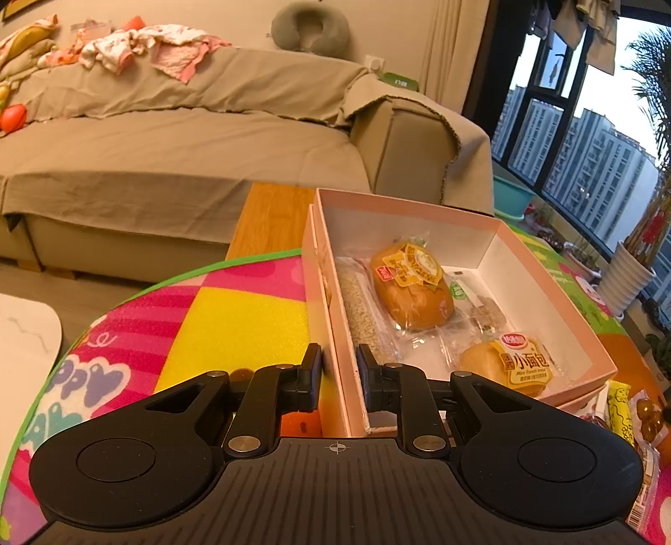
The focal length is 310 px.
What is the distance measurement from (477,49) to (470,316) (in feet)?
3.985

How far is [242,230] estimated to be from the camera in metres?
0.304

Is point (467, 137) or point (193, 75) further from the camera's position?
point (193, 75)

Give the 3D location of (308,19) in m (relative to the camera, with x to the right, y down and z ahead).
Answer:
(-0.146, -1.262, 1.143)

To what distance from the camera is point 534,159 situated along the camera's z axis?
259.0cm

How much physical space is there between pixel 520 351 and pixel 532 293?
3.57 inches

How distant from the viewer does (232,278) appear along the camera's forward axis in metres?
0.238

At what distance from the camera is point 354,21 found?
3.902ft

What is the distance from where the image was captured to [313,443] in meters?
0.061

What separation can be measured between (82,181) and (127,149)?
15.3 centimetres

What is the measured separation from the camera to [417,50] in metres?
1.296

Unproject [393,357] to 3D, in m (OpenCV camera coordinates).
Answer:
(0.036, 0.052, 0.194)

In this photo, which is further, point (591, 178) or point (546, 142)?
point (546, 142)

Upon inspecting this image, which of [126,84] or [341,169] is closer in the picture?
[341,169]

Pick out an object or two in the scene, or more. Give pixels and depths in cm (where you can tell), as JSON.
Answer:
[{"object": "wrapped bread roll", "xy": [409, 285], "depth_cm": 23.1}, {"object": "beige-covered sofa", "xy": [188, 138], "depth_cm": 74.2}, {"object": "multicoloured foam play mat", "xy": [235, 319], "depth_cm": 20.6}, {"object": "wooden table", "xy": [272, 217], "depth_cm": 33.6}, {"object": "small clear packet", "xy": [482, 310]}]

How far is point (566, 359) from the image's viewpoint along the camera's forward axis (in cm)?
19.8

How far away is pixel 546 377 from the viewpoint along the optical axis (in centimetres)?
16.5

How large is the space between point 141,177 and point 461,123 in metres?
0.743
